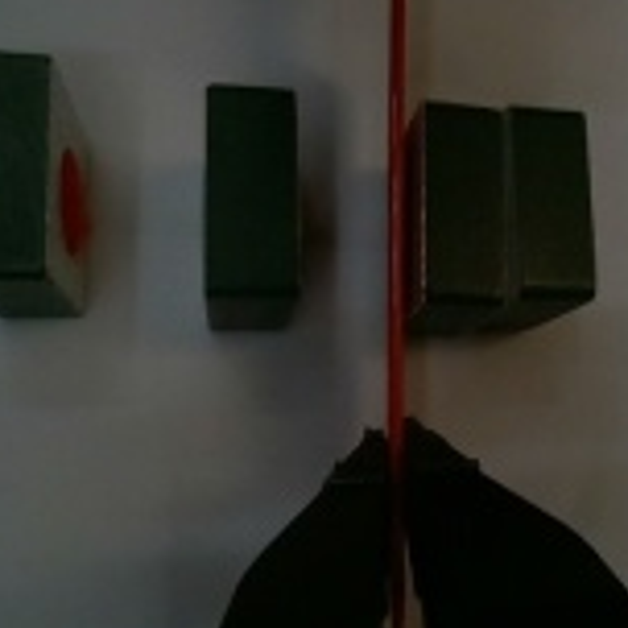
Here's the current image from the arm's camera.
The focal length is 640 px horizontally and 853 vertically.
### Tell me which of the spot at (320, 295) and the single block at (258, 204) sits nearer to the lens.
single block at (258, 204)

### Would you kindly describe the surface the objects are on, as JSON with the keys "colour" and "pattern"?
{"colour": "pale grey or white", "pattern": "plain"}

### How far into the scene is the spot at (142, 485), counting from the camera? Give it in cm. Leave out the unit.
14.5

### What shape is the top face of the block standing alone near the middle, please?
An upright rectangle.

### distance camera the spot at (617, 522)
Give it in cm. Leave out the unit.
14.9

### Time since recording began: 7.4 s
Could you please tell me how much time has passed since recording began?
7.4 seconds.

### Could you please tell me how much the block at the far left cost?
I'm sorry, but the photo can't show what that block cost.

